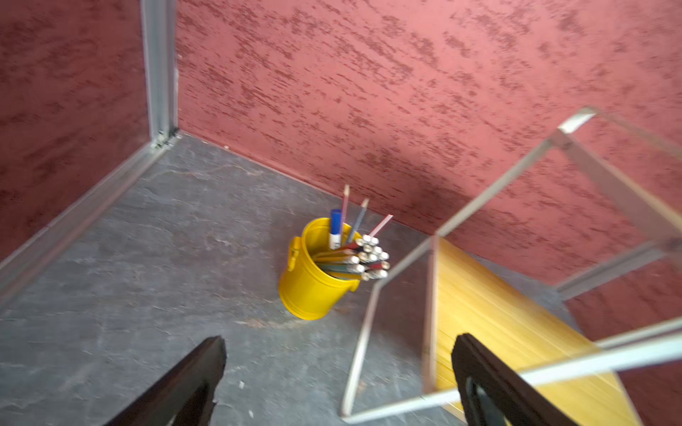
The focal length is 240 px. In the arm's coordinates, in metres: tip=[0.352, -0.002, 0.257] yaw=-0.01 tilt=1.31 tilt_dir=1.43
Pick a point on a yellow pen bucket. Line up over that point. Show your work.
Yellow pen bucket: pixel (313, 280)
Going straight down, the gripper lands: below the image
Error right in the image ≈ 0.042 m
Error up in the image ≈ 0.126 m
Image right, in the arm's axes = (cos(yaw), sin(yaw)) = (cos(-0.01), sin(-0.01)) = (1.000, -0.010)
Image up, in the arm's axes = (-sin(yaw), cos(yaw)) = (0.010, 1.000)
Move = error right × image right + error up × image up = 0.042 × (1.000, -0.010) + 0.126 × (0.010, 1.000) = (0.043, 0.126) m
Goal = tip + move = (0.352, -0.002) + (0.043, 0.126) = (0.395, 0.124) m
Length of the move = √(0.043² + 0.126²) = 0.133 m
Lined up already (within 0.02 m)? 0.133 ≥ 0.02, so no
